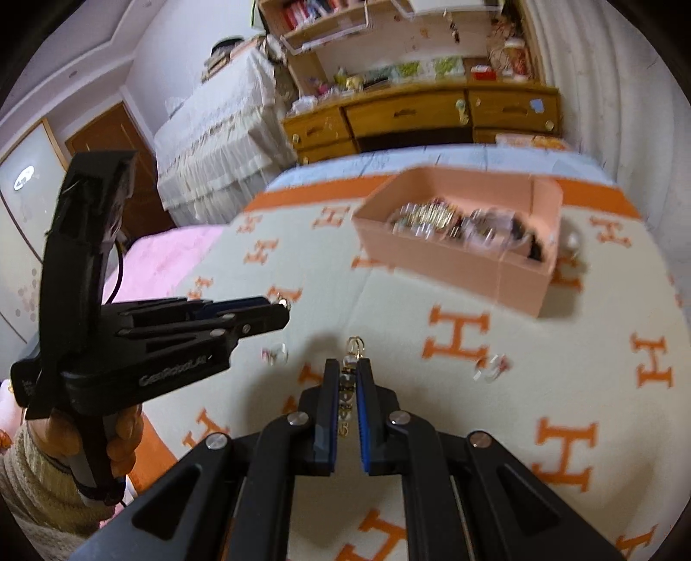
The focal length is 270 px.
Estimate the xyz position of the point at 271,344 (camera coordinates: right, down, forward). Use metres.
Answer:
(-0.068, 0.043, 0.230)

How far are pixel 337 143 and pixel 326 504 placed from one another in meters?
1.213

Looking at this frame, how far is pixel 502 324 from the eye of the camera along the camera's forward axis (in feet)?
0.543

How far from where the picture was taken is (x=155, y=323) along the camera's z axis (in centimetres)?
14.4

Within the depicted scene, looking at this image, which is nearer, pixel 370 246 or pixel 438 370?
pixel 438 370

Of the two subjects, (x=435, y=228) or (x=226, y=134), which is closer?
(x=435, y=228)

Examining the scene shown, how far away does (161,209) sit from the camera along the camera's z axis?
8.331 ft

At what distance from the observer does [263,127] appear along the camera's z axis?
1.079 m

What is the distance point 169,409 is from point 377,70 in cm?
164.8

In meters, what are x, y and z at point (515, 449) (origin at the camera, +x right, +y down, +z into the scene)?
(0.098, 0.089, 0.111)

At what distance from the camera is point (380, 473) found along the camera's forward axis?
2.59 inches

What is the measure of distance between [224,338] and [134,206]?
136.07 inches

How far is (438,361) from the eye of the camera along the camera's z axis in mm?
168

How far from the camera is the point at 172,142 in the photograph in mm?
1467

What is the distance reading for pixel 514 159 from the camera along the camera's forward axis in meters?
0.307

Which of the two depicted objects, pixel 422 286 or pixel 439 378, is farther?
pixel 422 286

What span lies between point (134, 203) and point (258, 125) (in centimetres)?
242.9

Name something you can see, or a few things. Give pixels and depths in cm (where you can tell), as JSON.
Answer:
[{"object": "blanket", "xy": [276, 354], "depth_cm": 22.0}, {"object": "box", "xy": [522, 280], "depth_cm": 14.4}, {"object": "long gold pin brooch", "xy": [350, 385]}]
